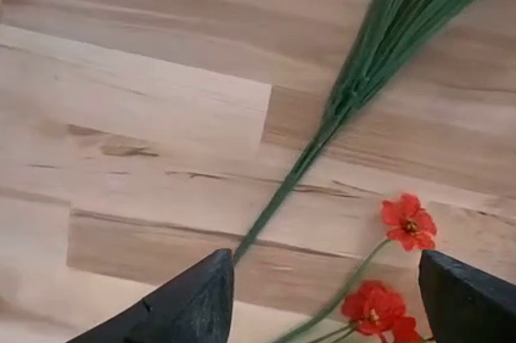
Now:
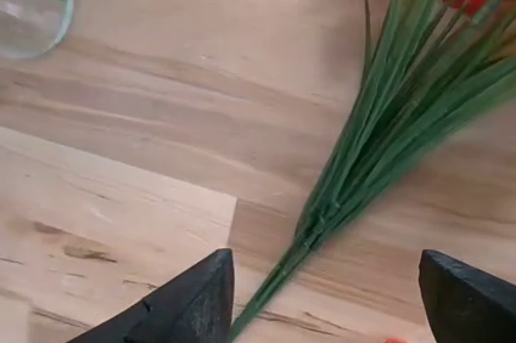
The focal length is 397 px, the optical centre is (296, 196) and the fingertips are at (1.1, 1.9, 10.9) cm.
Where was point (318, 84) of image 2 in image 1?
out of view
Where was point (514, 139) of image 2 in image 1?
[496, 21]
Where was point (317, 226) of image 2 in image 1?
[349, 100]
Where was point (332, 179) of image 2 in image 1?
[362, 57]
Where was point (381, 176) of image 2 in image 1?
[401, 53]
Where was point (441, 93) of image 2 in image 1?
out of view
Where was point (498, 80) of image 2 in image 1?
out of view
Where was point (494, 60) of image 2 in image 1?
out of view
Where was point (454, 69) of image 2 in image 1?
out of view
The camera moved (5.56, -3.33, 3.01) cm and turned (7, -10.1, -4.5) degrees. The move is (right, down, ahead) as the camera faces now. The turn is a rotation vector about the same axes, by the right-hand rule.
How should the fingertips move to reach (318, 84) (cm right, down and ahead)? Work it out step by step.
Match in image 1: out of view, so can't triangulate
Depth by eye ≈ 17.0 cm
Right of the camera = (x - centre x) · depth / focal length = (318 - 296) · 17.0 / 397 = 0.9 cm
Down from the camera = (y - centre y) · depth / focal length = (84 - 196) · 17.0 / 397 = -4.8 cm
From the fingertips = (right, down, depth) - fingertips = (0.9, -4.8, 17.0) - (1.1, 1.9, 10.9) = (-0.2, -6.7, 6.1) cm
Between the fingers? no
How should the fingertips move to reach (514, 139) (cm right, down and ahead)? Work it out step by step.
Match in image 1: (496, 21)
Lens distortion: small
Corrected for the turn = (496, 21) rotated by (-7, 10.1, 4.5) degrees = (594, 80)
Parallax in x = 594 - 514 = 80 px
Pixels from centre = 594 - 296 = 298 px
Depth = (focal length · move right - pixels from centre · move ahead) / parallax = (397 · 5.56 - 298 · 3.01) / 80 = (2207.32 - 896.98) / 80 = 1310.34 / 80 = 16.4 cm
Right of the camera = (x - centre x) · depth / focal length = (514 - 296) · 16.4 / 397 = 9.0 cm
Down from the camera = (y - centre y) · depth / focal length = (139 - 196) · 16.4 / 397 = -2.4 cm
From the fingertips = (right, down, depth) - fingertips = (9.0, -2.4, 16.4) - (1.1, 1.9, 10.9) = (7.9, -4.3, 5.5) cm
Between the fingers? no
